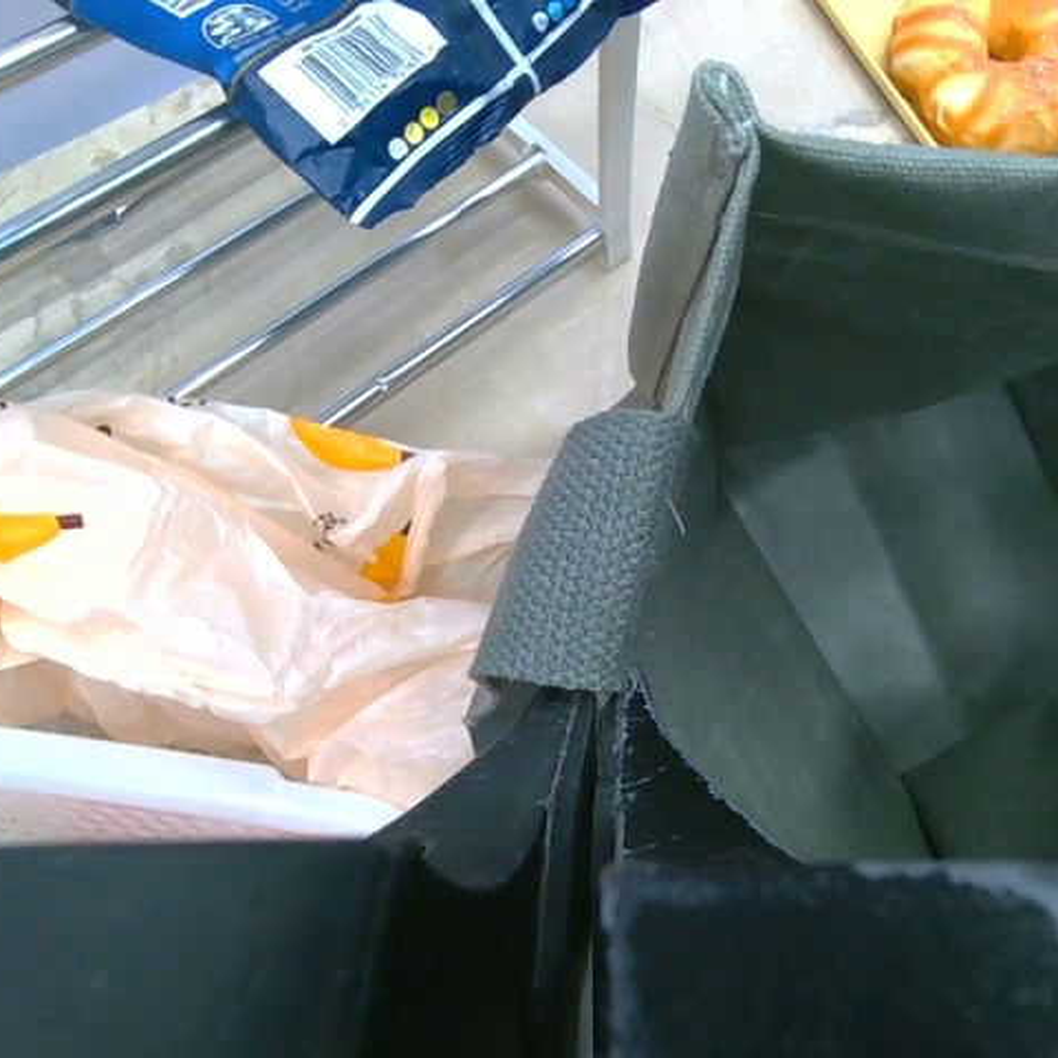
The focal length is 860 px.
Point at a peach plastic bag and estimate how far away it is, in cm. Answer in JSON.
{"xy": [212, 578], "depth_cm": 24.1}
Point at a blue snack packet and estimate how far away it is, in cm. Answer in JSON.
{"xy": [375, 98], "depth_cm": 23.5}
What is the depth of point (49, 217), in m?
0.230
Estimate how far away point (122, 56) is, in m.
0.495
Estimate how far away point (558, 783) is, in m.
0.090
